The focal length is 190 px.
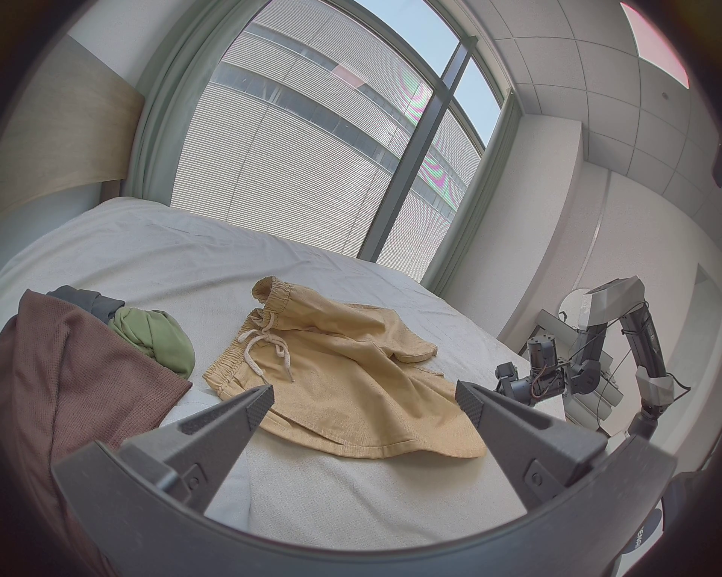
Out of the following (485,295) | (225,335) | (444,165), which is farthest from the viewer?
(485,295)

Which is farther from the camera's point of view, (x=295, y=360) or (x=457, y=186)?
(x=457, y=186)

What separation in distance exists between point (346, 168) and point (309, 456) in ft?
4.65

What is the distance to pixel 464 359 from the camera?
21.83 inches

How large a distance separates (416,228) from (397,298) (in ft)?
3.33

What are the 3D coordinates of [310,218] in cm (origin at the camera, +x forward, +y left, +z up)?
(122.4, 32.8, 46.8)

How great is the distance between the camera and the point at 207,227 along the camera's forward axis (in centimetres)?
63.8

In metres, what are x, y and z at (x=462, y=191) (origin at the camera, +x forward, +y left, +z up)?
(1.711, -1.038, 0.999)

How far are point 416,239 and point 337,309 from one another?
154.3 cm

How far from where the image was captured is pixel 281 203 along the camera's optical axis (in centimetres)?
107.2

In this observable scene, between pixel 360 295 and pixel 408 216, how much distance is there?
3.677 ft

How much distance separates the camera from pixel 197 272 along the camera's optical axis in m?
0.36

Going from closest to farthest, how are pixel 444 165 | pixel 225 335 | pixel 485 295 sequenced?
1. pixel 225 335
2. pixel 444 165
3. pixel 485 295

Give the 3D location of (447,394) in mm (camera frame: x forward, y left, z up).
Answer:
(354, -181, -220)

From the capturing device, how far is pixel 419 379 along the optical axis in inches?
14.71

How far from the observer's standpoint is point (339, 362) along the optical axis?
32.1 centimetres

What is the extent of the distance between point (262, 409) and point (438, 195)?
1.92 metres

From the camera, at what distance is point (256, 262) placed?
1.827 ft

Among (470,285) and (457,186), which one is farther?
(470,285)

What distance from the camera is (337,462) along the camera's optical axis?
0.576ft

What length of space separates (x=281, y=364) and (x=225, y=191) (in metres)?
1.08

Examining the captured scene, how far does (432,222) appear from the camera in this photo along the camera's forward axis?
5.597 feet

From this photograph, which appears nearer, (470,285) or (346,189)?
(346,189)
